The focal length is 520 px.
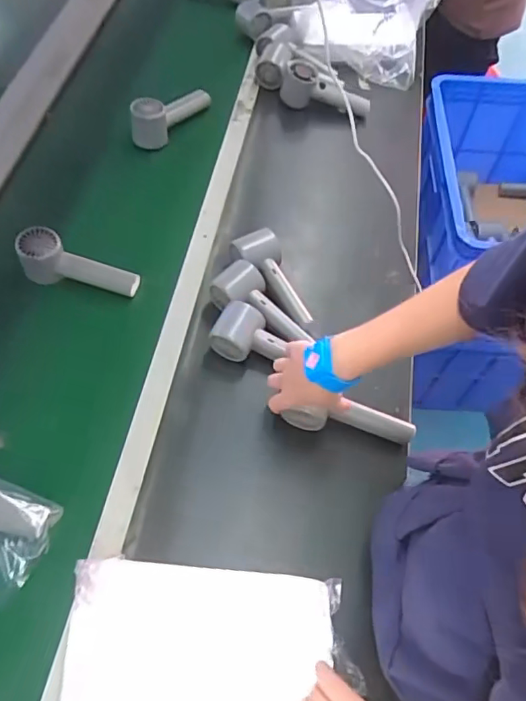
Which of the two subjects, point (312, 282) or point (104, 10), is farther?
point (104, 10)

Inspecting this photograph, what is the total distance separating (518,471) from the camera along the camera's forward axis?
310 millimetres

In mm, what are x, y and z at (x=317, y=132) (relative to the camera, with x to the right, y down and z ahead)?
(94, -374, 900)

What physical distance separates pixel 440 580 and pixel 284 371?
273 millimetres

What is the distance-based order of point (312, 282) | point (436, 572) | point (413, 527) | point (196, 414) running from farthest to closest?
point (312, 282), point (196, 414), point (413, 527), point (436, 572)

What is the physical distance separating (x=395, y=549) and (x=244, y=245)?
16.36 inches

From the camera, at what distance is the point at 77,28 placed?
1065 mm

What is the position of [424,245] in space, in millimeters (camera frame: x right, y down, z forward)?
(337, -218, 1080)

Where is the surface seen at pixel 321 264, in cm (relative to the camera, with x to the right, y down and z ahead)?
(8.9, -13.0, 78.8)

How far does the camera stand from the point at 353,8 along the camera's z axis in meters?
0.96

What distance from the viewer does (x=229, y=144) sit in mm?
857

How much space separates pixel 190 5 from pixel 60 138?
1.360 feet

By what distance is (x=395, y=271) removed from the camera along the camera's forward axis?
77.1 centimetres

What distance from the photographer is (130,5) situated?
1058mm

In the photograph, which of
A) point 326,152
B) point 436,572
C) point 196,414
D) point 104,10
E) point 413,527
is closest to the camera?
point 436,572

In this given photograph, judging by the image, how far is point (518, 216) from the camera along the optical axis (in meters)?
1.24

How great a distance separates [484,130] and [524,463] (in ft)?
3.57

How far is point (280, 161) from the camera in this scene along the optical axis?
85.9 centimetres

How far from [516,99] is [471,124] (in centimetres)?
9.6

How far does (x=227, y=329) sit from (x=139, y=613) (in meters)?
0.32

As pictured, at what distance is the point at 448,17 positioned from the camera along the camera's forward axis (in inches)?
44.37

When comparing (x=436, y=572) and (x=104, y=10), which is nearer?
(x=436, y=572)

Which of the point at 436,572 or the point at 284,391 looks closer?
the point at 436,572
